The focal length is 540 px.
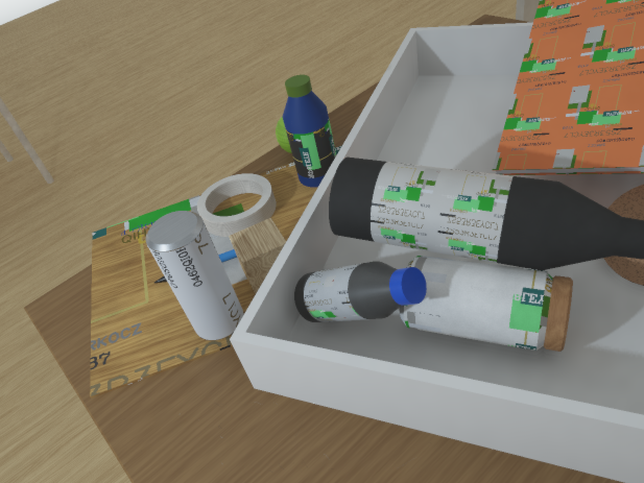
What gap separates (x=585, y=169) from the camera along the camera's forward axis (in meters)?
0.533

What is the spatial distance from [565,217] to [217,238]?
0.399m

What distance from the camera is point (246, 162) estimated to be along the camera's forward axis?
6.596ft

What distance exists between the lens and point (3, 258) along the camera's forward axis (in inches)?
73.06

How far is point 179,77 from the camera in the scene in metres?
2.709

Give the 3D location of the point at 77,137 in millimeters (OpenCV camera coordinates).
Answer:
(-1107, -470, 2440)

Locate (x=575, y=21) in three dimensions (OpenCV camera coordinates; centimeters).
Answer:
(27.6, -23.9, 60.6)

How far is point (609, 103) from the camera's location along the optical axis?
541 mm

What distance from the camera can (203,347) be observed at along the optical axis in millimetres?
542

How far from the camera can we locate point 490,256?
46.0 centimetres

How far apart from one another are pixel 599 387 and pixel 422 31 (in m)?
0.584

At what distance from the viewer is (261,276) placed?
57.1cm

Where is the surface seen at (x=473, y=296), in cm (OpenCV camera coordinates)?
(12.4, 4.6, 44.8)

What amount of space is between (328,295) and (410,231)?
0.092 metres

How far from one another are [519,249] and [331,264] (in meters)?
0.215

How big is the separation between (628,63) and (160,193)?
5.502 feet

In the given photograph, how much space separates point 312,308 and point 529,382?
0.195 m

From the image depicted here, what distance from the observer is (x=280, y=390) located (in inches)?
18.95
